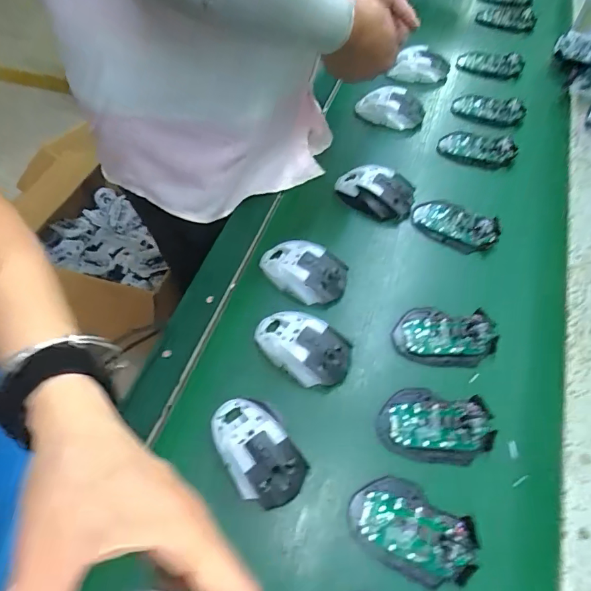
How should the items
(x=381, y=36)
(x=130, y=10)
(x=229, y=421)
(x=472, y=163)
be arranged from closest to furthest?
(x=130, y=10) → (x=229, y=421) → (x=381, y=36) → (x=472, y=163)

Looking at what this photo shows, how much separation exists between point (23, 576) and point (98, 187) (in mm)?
1298

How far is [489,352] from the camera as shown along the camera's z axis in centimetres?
50.6

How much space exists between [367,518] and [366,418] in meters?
0.097

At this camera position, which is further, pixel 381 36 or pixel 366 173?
pixel 366 173

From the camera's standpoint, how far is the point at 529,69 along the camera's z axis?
2.753 ft

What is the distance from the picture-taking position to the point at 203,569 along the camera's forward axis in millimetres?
179

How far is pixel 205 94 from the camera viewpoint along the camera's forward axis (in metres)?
0.495

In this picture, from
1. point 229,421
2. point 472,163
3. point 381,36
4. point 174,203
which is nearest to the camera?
point 229,421

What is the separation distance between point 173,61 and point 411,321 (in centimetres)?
37.9

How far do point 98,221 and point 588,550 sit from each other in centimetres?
126.9

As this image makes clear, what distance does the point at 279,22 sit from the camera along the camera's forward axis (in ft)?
1.441

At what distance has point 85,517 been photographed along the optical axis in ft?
0.574

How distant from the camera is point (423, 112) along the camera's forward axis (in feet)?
2.412

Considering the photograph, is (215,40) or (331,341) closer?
(215,40)

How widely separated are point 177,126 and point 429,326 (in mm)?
386

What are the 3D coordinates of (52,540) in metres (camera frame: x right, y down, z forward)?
(-0.092, 0.093, 0.167)

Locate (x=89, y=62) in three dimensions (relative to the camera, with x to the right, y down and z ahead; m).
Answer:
(-0.220, -0.249, 0.473)

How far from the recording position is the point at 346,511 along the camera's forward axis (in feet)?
1.400

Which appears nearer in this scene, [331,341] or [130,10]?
[130,10]

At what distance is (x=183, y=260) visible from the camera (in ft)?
2.338

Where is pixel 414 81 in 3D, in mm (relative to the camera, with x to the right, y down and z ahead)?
(221, -397, 823)
